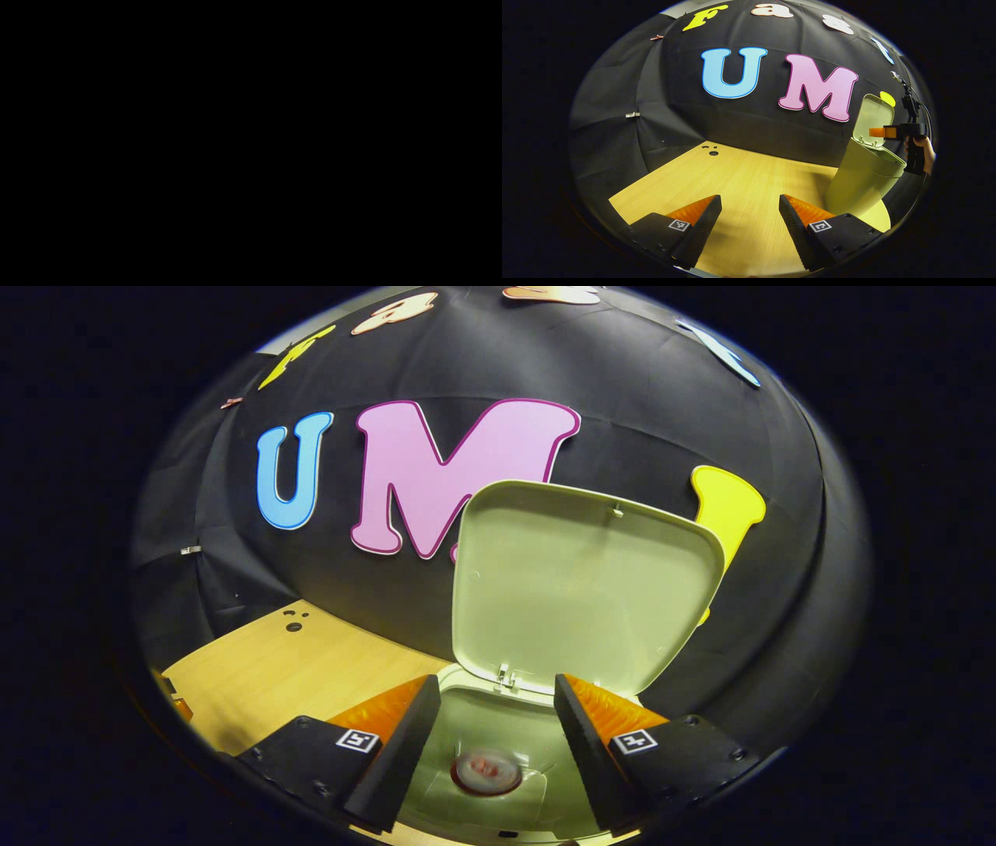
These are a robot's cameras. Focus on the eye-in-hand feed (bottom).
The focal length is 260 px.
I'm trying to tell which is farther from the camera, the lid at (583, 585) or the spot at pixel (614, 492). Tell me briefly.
That would be the spot at pixel (614, 492).
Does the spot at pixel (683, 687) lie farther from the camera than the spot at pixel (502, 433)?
yes
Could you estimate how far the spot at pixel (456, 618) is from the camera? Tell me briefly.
Estimated at 18.7 centimetres.
